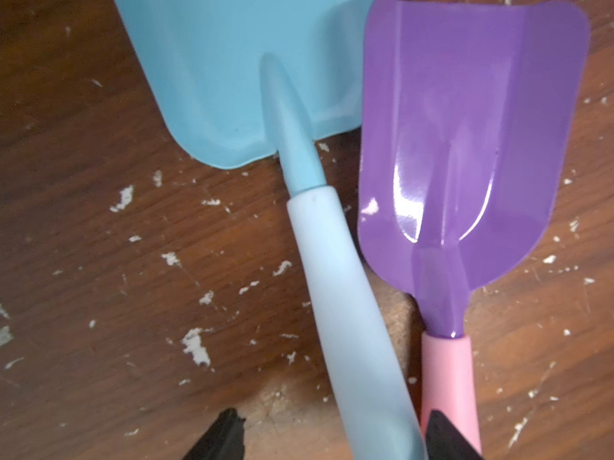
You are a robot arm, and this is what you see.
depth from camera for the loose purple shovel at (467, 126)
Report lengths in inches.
Around 3.9 in
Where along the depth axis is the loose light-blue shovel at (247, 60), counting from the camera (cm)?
Around 10.2 cm
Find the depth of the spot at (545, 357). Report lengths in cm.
Around 11.7 cm
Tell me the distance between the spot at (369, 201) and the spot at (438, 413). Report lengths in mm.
Around 66 mm
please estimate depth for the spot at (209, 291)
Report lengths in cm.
Around 11.1 cm
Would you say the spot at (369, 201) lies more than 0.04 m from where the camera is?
Yes
